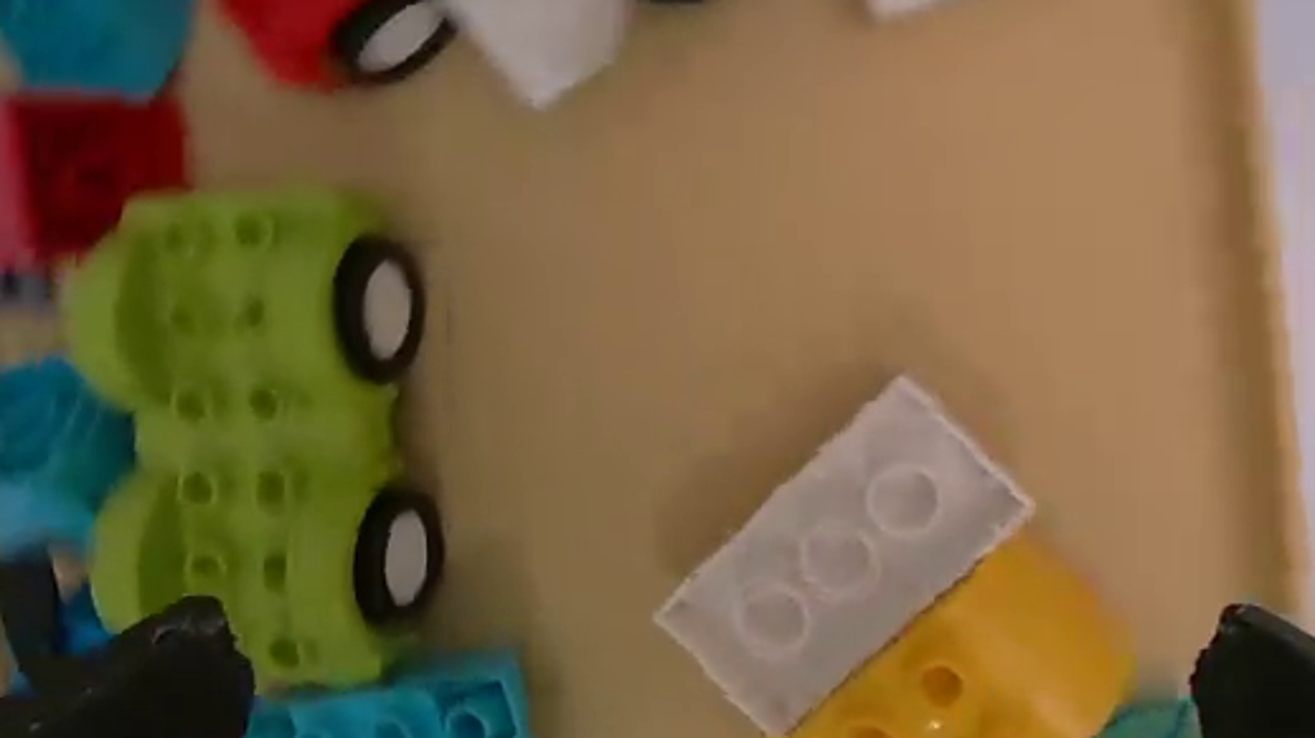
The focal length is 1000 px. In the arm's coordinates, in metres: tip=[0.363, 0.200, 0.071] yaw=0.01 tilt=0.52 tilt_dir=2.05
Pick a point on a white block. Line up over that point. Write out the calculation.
White block: pixel (889, 516)
Where the gripper would land: (833, 494)
Error right in the picture ≈ 0.010 m
Error up in the picture ≈ -0.003 m
Picture right, in the arm's axes = (cos(yaw), sin(yaw)) = (cos(0.01), sin(0.01)) = (1.000, 0.010)
Picture up, in the arm's axes = (-sin(yaw), cos(yaw)) = (-0.010, 1.000)
Move = error right × picture right + error up × picture up = 0.010 × (1.000, 0.010) + (-0.003) × (-0.010, 1.000) = (0.010, -0.003) m
New position = tip + move = (0.363, 0.200) + (0.010, -0.003) = (0.373, 0.197) m
Distance to move = √(0.010² + (-0.003)²) = 0.010 m
Lined up to begin with (within 0.02 m)? 0.010 < 0.02, so yes
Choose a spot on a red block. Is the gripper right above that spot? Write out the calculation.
Red block: pixel (57, 163)
Where the gripper would land: (833, 494)
Error right in the picture ≈ -0.149 m
Error up in the picture ≈ 0.062 m
Picture right, in the arm's axes = (cos(yaw), sin(yaw)) = (cos(0.01), sin(0.01)) = (1.000, 0.010)
Picture up, in the arm's axes = (-sin(yaw), cos(yaw)) = (-0.010, 1.000)
Move = error right × picture right + error up × picture up = -0.149 × (1.000, 0.010) + 0.062 × (-0.010, 1.000) = (-0.150, 0.061) m
New position = tip + move = (0.363, 0.200) + (-0.150, 0.061) = (0.213, 0.261) m
Distance to move = √((-0.150)² + 0.061²) = 0.162 m
Lined up (within 0.02 m)? 0.162 ≥ 0.02, so no
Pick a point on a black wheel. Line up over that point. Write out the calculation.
Black wheel: pixel (399, 29)
Where the gripper would land: (833, 494)
Error right in the picture ≈ -0.078 m
Error up in the picture ≈ 0.086 m
Picture right, in the arm's axes = (cos(yaw), sin(yaw)) = (cos(0.01), sin(0.01)) = (1.000, 0.010)
Picture up, in the arm's axes = (-sin(yaw), cos(yaw)) = (-0.010, 1.000)
Move = error right × picture right + error up × picture up = -0.078 × (1.000, 0.010) + 0.086 × (-0.010, 1.000) = (-0.079, 0.085) m
New position = tip + move = (0.363, 0.200) + (-0.079, 0.085) = (0.284, 0.285) m
Distance to move = √((-0.079)² + 0.085²) = 0.116 m
Lined up to begin with (within 0.02 m)? 0.116 ≥ 0.02, so no
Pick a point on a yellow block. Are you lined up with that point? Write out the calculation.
Yellow block: pixel (998, 683)
Where the gripper would land: (833, 494)
Error right in the picture ≈ 0.028 m
Error up in the picture ≈ -0.028 m
Picture right, in the arm's axes = (cos(yaw), sin(yaw)) = (cos(0.01), sin(0.01)) = (1.000, 0.010)
Picture up, in the arm's axes = (-sin(yaw), cos(yaw)) = (-0.010, 1.000)
Move = error right × picture right + error up × picture up = 0.028 × (1.000, 0.010) + (-0.028) × (-0.010, 1.000) = (0.028, -0.028) m
New position = tip + move = (0.363, 0.200) + (0.028, -0.028) = (0.391, 0.172) m
Distance to move = √(0.028² + (-0.028)²) = 0.040 m
Lined up (within 0.02 m)? 0.040 ≥ 0.02, so no
